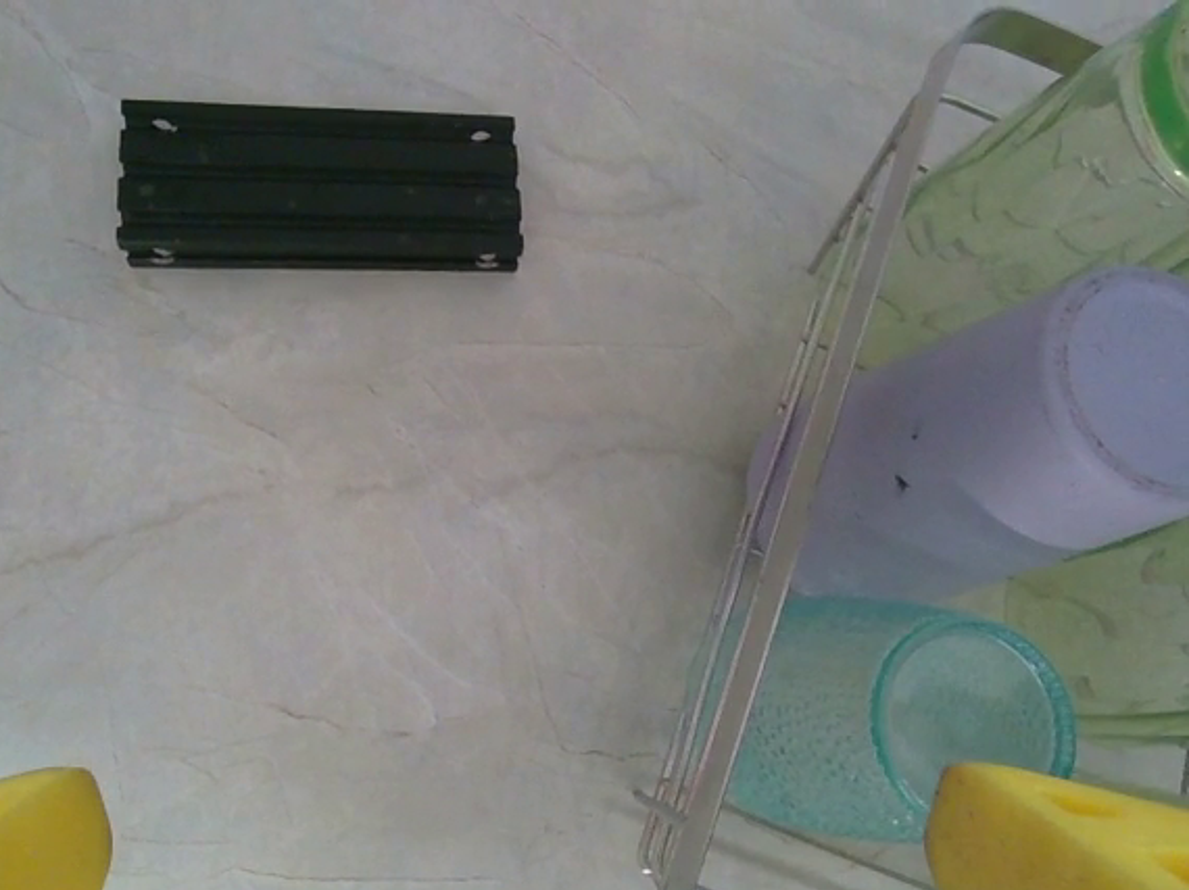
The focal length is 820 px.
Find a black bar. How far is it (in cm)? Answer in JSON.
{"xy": [320, 184], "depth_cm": 30.9}
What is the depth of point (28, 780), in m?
0.085
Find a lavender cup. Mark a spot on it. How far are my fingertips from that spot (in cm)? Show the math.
Where the fingertips would meet: pixel (516, 812), depth ≈ 9.3 cm
Lavender cup: pixel (1023, 428), depth ≈ 18.3 cm
Forward = object depth − fingertip depth = 18.3 − 9.3 = 9.0 cm
Right of the fingertips ≈ 11.5 cm
Down from the fingertips ≈ -5.2 cm
Straight-line distance = √(forward² + right² + down²) = √(9.0² + 11.5² + (-5.2)²) = 15.5 cm
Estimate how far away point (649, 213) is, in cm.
35.2
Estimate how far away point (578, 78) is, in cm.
36.1
